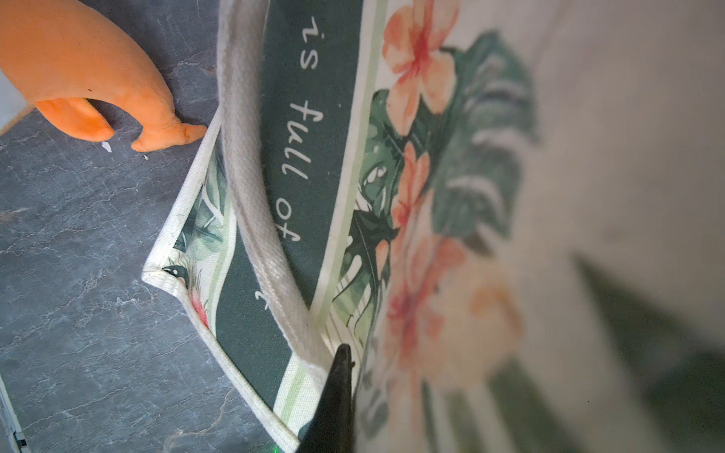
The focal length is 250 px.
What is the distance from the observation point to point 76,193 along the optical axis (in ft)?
0.806

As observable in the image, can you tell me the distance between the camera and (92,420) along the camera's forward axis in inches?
11.23

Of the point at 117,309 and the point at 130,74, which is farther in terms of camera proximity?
the point at 117,309

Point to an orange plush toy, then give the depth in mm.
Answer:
(78, 70), 189 mm

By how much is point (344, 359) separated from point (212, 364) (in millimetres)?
302

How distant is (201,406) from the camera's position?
30.2cm

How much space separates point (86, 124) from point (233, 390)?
297 millimetres

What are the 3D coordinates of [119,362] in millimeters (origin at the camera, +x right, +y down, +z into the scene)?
(-267, 150, 279)

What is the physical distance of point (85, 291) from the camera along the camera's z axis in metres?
0.262

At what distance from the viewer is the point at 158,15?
0.231 meters

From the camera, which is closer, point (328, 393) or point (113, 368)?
point (328, 393)

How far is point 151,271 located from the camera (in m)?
0.231

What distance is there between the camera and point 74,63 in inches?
7.31

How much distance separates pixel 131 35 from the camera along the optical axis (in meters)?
0.230

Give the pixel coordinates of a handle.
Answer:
(250, 176)

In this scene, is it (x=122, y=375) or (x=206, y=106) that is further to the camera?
(x=122, y=375)

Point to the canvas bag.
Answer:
(569, 176)

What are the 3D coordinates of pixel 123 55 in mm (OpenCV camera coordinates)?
(-188, -119, 199)

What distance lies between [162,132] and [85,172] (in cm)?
9.2
